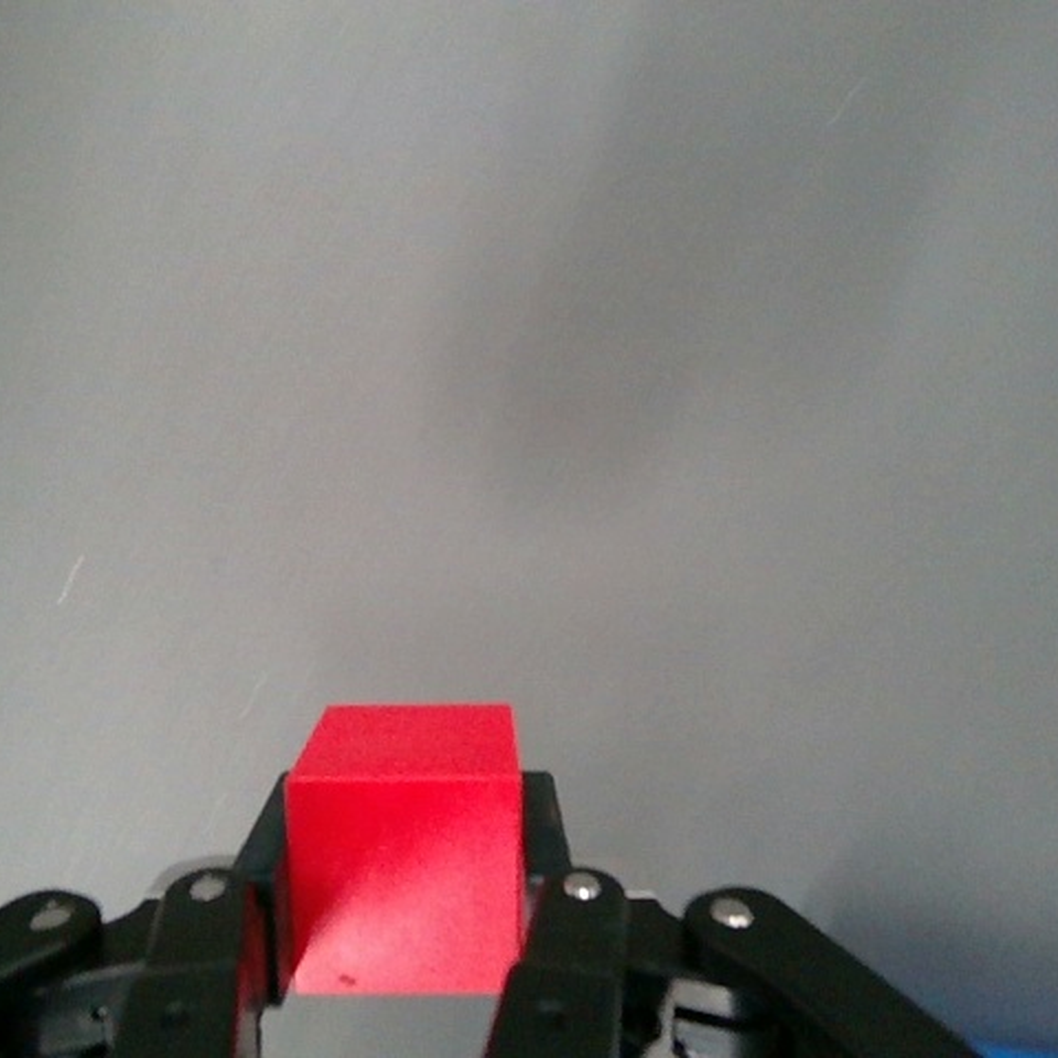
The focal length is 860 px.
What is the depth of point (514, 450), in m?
0.276
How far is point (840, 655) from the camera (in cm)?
29.8
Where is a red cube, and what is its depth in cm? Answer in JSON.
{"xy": [400, 792], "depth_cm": 13.3}
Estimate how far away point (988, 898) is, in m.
0.319
